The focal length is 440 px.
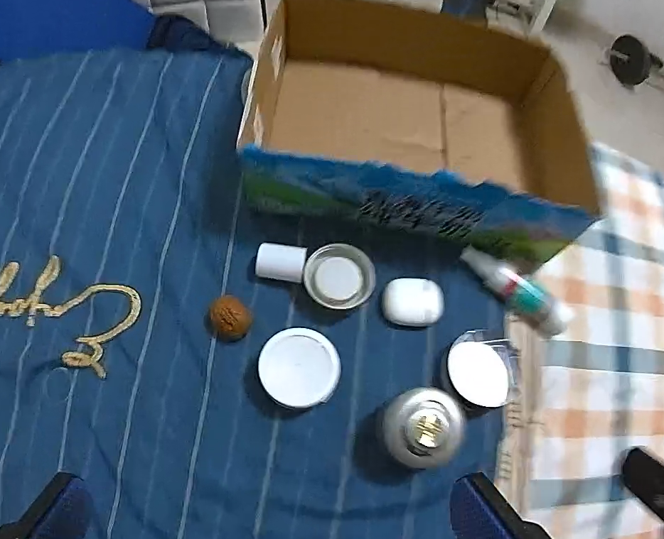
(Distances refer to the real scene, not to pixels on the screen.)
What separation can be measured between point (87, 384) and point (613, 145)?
2.01 m

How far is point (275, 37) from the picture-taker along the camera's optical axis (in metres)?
0.41

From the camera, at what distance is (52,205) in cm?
39.8

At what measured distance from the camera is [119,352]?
35.2cm

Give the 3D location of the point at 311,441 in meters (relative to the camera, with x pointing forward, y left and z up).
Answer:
(0.342, 0.015, -0.142)

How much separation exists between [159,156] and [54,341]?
0.729ft

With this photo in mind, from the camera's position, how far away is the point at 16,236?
1.250 feet

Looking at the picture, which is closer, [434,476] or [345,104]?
[434,476]

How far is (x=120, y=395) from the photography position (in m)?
0.34

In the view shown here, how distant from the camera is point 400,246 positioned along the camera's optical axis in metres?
0.42

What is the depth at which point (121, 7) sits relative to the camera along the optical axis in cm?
72.3

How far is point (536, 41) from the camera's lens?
1.376 ft

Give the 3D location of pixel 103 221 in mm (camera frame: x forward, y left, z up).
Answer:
(399, 228, 56)

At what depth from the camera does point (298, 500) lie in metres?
0.32

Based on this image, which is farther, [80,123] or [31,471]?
[80,123]

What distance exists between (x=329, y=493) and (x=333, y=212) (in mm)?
239

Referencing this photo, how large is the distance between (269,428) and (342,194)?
202mm

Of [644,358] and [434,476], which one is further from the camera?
[644,358]

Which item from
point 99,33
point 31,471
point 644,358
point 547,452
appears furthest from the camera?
point 99,33

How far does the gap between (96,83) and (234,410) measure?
0.44 m

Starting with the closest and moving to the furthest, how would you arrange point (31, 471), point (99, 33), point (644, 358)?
point (31, 471) → point (644, 358) → point (99, 33)

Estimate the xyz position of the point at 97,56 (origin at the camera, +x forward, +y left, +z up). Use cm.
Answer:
(48.4, 29.9, 30.9)

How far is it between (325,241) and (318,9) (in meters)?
0.27
